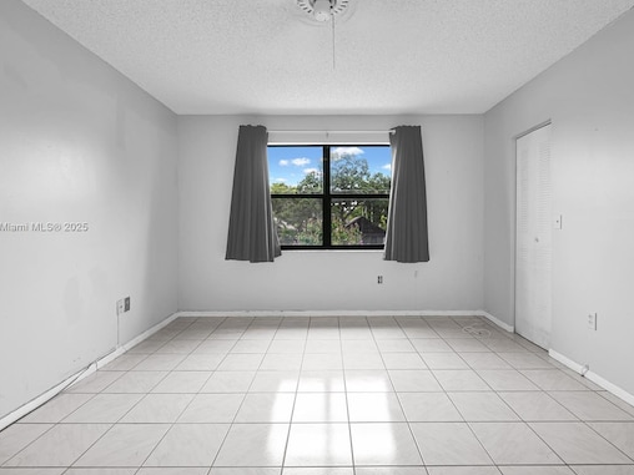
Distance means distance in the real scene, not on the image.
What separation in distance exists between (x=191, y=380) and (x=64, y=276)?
117 cm

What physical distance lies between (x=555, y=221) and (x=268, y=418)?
2.75 meters

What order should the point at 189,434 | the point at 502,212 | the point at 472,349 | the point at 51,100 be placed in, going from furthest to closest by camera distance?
the point at 502,212
the point at 472,349
the point at 51,100
the point at 189,434

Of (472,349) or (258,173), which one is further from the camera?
(258,173)

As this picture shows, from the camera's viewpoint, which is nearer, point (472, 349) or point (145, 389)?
point (145, 389)

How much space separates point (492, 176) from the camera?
433 cm

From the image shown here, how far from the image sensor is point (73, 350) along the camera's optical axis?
2.79m

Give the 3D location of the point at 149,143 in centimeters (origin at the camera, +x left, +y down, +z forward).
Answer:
(175, -98, 393)

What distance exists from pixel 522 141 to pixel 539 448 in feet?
9.50

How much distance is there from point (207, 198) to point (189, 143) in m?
0.72

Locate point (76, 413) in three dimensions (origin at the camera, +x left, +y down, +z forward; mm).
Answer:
(1493, 1093, 2398)

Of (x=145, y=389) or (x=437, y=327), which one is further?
(x=437, y=327)

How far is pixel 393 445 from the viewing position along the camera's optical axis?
1.98m

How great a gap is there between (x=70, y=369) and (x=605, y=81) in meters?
4.30

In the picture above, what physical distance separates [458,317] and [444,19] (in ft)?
11.0

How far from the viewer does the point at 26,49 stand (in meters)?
2.32

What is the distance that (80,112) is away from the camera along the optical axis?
284 centimetres

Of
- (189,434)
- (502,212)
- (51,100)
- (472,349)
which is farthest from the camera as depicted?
(502,212)

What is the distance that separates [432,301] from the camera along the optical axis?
15.3ft

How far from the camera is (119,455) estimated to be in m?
1.96

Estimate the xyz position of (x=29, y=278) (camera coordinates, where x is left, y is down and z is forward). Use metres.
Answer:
(1.77, 0.25, 2.36)

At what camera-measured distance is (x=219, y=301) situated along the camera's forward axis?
15.5ft

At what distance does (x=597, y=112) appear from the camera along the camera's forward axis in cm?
259
